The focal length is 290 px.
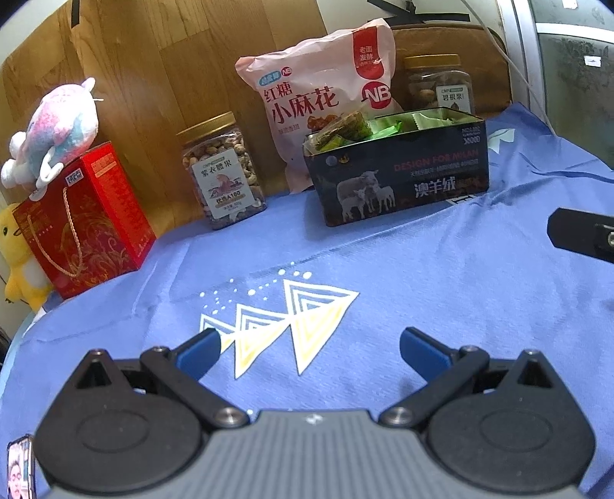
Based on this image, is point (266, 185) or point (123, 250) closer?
point (123, 250)

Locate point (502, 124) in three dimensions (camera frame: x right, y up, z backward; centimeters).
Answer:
(35.6, 26.2, -40.7)

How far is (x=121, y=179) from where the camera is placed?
36.7cm

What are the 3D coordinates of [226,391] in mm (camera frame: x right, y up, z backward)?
(-59, -86, -172)

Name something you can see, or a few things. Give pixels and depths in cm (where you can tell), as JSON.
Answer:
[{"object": "red gift box", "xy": [85, 219], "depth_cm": 31.3}, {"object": "yellow plush", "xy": [17, 261]}, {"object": "pink snack bag", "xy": [322, 100], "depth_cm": 34.8}, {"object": "blue cloth", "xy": [384, 276], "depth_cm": 22.0}, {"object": "plush toy", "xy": [54, 127]}, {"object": "dark box", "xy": [399, 180], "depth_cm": 28.0}]

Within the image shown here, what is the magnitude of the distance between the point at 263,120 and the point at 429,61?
27.5 centimetres

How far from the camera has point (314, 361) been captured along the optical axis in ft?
0.58

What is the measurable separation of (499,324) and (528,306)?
3.0 cm

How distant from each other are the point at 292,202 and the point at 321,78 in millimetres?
185

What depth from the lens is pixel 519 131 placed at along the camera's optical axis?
36.3 centimetres

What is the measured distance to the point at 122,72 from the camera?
1.019ft

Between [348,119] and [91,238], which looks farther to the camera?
[91,238]

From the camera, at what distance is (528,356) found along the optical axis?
0.235 ft

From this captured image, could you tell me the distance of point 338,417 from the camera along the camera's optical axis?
6.0 centimetres

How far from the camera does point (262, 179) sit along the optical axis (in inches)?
18.05

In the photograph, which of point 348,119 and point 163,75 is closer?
point 348,119

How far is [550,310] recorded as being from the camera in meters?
0.14

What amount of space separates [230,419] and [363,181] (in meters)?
0.26
